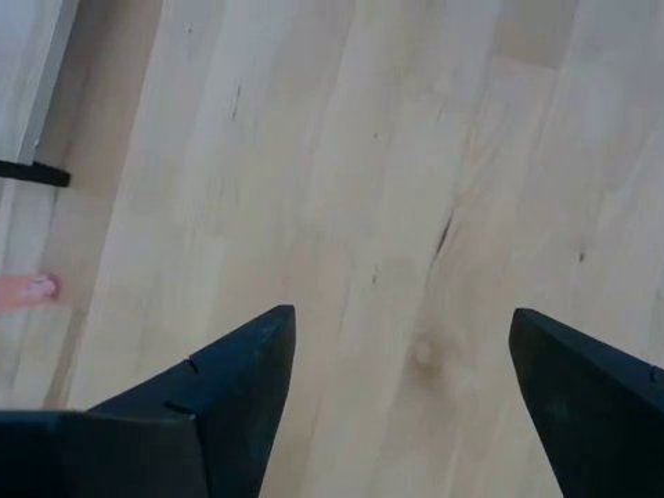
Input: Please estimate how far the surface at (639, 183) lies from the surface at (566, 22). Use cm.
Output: 11.3 centimetres
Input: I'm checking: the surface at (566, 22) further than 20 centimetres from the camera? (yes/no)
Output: yes
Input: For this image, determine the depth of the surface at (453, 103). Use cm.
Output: 29.3 centimetres
